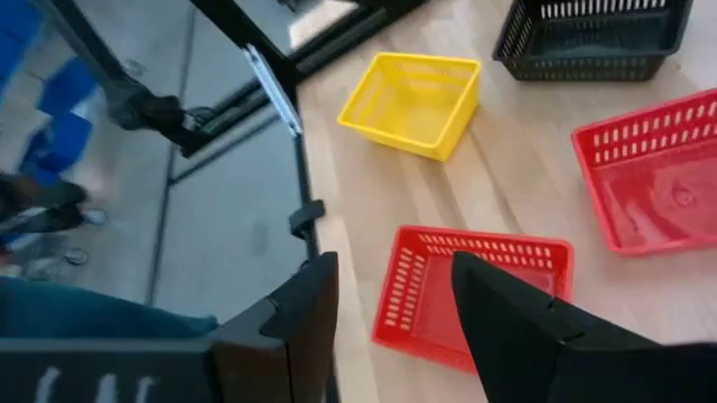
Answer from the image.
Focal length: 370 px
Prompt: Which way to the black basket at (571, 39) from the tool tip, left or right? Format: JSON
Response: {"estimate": "right"}

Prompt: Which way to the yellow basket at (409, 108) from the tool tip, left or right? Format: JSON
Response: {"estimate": "right"}

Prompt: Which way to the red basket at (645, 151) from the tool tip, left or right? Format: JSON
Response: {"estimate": "right"}

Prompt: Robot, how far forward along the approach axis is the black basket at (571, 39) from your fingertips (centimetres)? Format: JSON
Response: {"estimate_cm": 34.2}

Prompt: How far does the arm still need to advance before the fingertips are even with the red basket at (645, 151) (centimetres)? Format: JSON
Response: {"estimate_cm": 21.5}

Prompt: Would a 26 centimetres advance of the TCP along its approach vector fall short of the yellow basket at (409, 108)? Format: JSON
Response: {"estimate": true}

